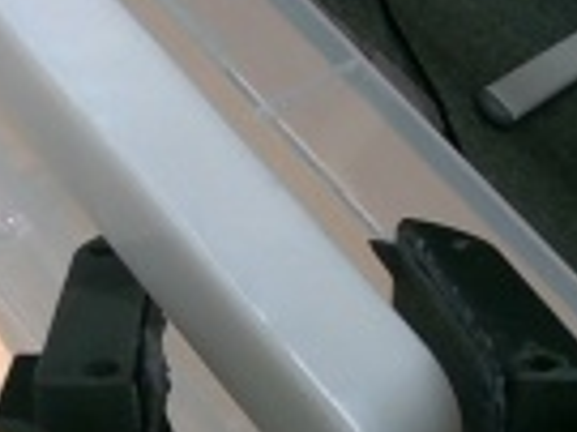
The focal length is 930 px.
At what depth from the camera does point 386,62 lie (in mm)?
1450

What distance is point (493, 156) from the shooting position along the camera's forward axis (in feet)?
4.689

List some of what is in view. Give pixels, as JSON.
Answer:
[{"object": "white handle", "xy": [156, 168]}]

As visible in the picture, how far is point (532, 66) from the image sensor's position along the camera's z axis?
4.977ft

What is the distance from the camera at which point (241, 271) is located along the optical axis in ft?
0.282

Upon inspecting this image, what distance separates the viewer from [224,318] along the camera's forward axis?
0.085m

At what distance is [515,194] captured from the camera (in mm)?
1402

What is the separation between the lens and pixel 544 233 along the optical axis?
1.387 meters
